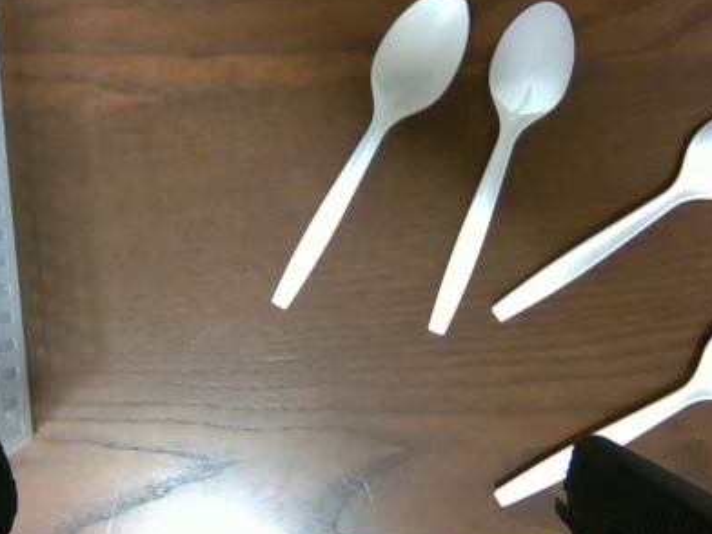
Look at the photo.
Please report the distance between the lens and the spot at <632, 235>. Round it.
About 29 centimetres
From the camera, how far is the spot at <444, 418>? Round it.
About 29 centimetres
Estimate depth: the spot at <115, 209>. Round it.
About 28 centimetres
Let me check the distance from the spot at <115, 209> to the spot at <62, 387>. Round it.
About 9 centimetres
